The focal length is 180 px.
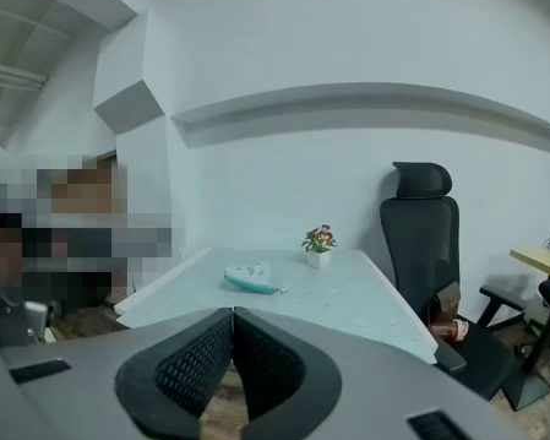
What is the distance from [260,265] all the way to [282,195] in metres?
0.448

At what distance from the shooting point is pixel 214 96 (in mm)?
726

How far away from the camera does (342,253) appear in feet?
2.887

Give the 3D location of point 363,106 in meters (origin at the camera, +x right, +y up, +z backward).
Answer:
(0.461, 0.555, -0.830)

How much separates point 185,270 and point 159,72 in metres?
0.976

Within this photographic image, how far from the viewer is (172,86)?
0.722 m

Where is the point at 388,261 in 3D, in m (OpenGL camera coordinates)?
(0.606, -0.216, -0.935)

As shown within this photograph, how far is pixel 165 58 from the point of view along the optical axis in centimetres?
68.1

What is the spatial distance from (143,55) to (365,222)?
134.4cm

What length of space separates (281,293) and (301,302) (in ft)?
0.234

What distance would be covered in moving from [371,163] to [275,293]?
75.9cm

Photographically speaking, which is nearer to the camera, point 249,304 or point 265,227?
point 249,304

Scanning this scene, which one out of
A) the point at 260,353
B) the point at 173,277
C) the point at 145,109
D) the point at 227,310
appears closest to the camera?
the point at 260,353

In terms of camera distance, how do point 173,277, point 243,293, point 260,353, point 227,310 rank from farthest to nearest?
point 173,277, point 243,293, point 227,310, point 260,353

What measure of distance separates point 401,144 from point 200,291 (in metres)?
1.103

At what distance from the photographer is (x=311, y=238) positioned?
27.97 inches

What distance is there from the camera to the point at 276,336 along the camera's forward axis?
77 millimetres

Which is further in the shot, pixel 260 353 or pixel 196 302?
pixel 196 302

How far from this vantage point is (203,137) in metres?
0.922

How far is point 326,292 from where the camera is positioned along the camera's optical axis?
543 mm

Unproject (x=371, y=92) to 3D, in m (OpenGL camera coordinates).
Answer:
(0.482, 0.586, -0.756)

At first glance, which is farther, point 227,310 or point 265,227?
point 265,227

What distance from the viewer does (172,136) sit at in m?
0.799
